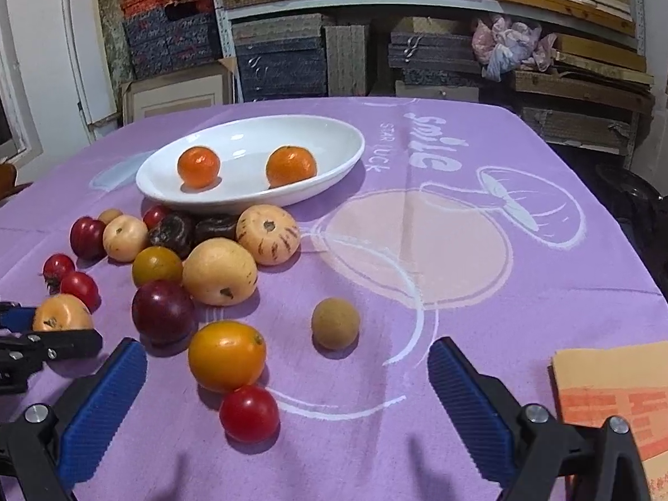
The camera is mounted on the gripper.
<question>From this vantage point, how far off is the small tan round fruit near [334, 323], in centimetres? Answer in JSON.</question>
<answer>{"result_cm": 18.1}</answer>
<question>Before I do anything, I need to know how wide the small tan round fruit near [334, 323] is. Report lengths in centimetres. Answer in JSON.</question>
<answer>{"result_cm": 2.8}</answer>
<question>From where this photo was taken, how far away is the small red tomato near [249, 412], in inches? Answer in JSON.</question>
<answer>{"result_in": 5.5}</answer>
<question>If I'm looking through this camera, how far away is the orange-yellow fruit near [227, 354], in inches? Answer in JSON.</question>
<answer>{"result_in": 6.1}</answer>
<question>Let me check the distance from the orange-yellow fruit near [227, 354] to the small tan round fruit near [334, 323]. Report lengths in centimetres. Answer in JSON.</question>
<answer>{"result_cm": 6.0}</answer>
